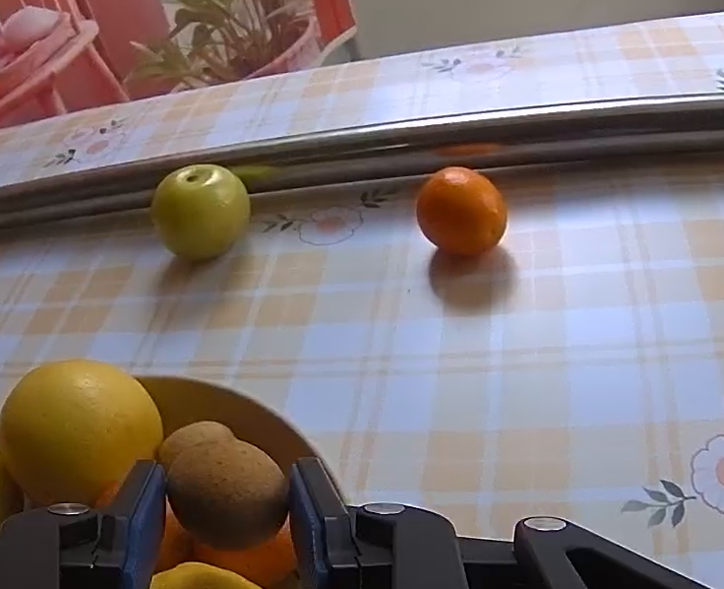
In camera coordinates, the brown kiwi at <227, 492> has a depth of 128 mm.
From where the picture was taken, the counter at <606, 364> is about 255 mm away.
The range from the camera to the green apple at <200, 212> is 332 mm.
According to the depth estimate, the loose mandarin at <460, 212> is 299 mm from the camera.
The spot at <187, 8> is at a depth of 999 mm.
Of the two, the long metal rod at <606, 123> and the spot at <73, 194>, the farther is the spot at <73, 194>.
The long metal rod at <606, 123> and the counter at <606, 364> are 127 mm apart.
